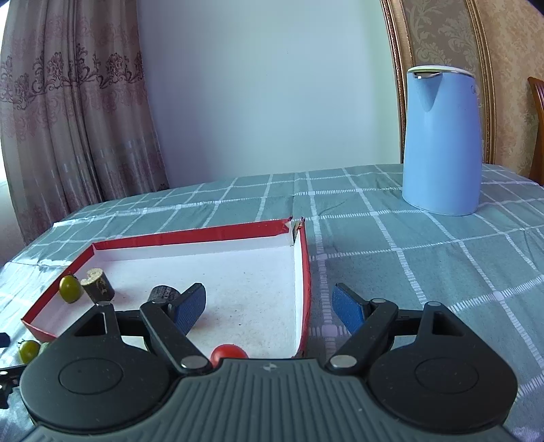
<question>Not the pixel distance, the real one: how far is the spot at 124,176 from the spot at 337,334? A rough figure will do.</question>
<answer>52 in</answer>
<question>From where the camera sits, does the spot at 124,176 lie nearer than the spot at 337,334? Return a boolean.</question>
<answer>False</answer>
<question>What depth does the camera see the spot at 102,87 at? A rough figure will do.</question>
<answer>37 in</answer>
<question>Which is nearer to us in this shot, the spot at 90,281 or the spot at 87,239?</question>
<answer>The spot at 90,281</answer>
